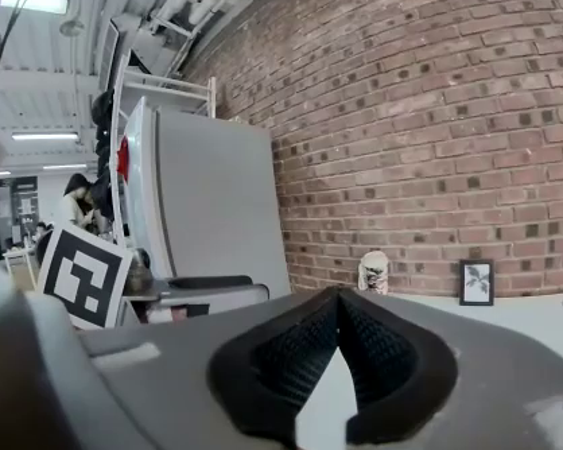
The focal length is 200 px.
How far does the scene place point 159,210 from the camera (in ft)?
1.969

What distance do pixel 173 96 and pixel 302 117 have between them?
86.4 centimetres

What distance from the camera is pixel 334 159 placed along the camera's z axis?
2.487 feet

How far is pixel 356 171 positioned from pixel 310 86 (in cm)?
43.7

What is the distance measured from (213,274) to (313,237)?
1.442 feet

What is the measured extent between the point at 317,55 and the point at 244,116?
1.801ft

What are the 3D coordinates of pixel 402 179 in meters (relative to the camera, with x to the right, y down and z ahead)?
(0.398, -0.145, 0.590)

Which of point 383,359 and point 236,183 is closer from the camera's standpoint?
point 383,359

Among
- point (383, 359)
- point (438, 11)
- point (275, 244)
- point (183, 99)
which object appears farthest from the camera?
point (183, 99)

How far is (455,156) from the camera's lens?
448 millimetres

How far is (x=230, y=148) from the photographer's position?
0.759 meters

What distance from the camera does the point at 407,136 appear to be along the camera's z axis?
0.540 metres

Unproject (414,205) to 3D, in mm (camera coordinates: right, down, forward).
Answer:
(435, -55, 581)

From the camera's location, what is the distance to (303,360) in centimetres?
8.6

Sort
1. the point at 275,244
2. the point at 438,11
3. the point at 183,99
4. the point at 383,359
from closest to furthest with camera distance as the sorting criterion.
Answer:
the point at 383,359 < the point at 438,11 < the point at 275,244 < the point at 183,99

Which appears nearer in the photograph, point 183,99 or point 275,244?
point 275,244

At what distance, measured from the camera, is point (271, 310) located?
0.090 metres

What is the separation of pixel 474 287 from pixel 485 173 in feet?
1.211

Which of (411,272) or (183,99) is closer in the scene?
(411,272)

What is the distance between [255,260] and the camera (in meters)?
0.857

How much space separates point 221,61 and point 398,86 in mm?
1298

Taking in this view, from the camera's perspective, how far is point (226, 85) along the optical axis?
1190mm

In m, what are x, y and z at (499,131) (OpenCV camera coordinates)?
(0.613, -0.256, 0.333)
